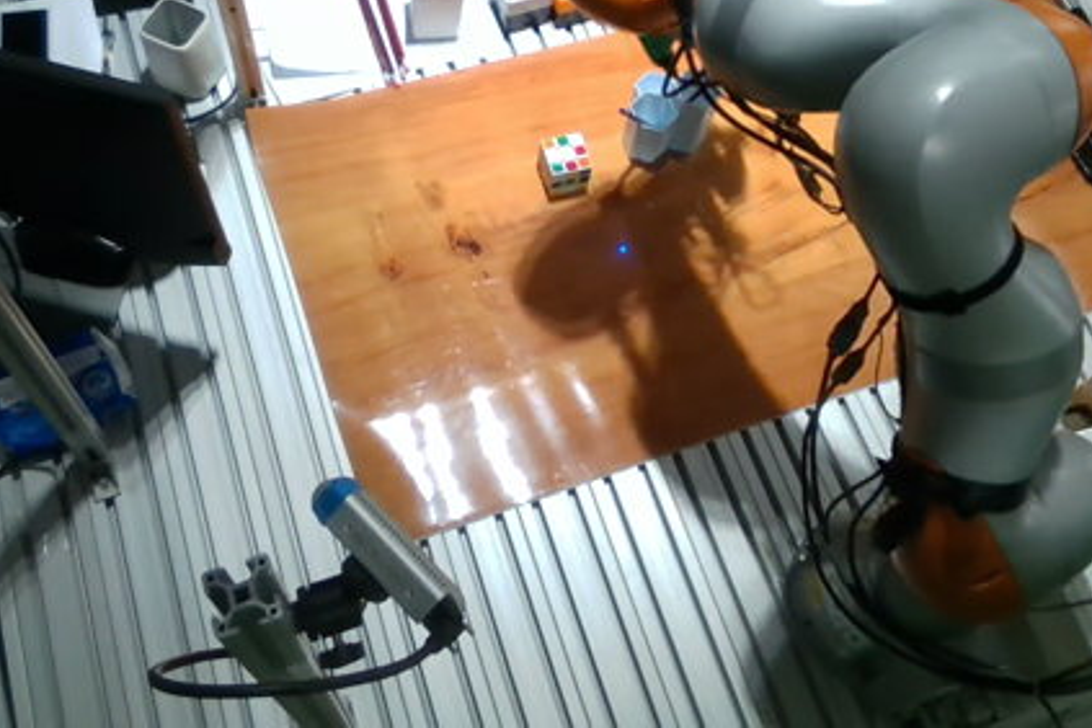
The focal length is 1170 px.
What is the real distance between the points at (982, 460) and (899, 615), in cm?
17.5
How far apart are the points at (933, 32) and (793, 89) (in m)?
0.125
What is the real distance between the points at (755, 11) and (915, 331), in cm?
28.5
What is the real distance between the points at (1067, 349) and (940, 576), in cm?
21.2
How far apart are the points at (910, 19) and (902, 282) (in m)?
0.203
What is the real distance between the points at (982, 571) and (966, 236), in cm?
29.9
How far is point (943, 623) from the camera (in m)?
0.968
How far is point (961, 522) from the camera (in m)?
0.934
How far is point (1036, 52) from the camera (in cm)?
80.9
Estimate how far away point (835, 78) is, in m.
0.935
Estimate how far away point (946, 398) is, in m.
0.922
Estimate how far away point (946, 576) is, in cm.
94.9
